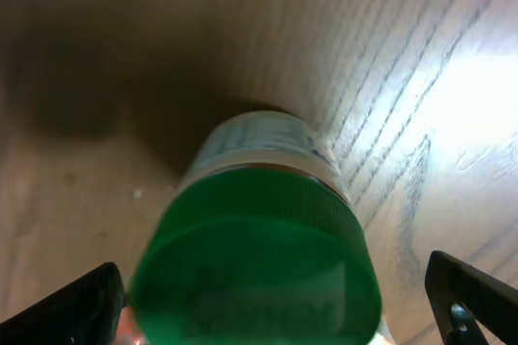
Viewed through the wrist-mounted camera, the green lid seen at [262, 259] is displaced vertically from the gripper's boresight by 0.9 in up.
